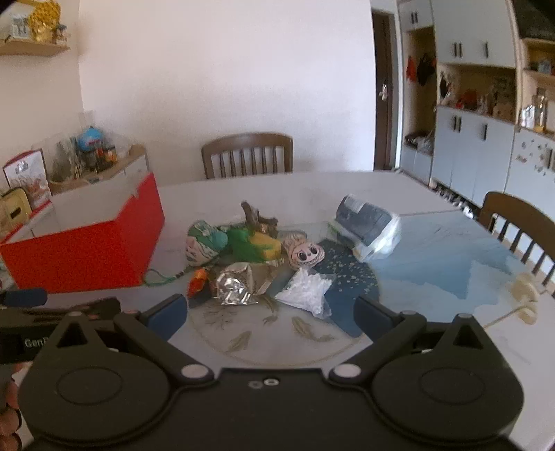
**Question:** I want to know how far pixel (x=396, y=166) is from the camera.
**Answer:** 2951 millimeters

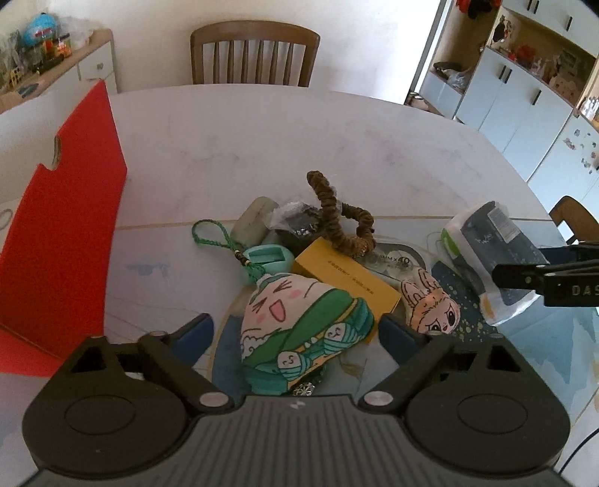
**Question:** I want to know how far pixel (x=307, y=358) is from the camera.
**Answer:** 137 millimeters

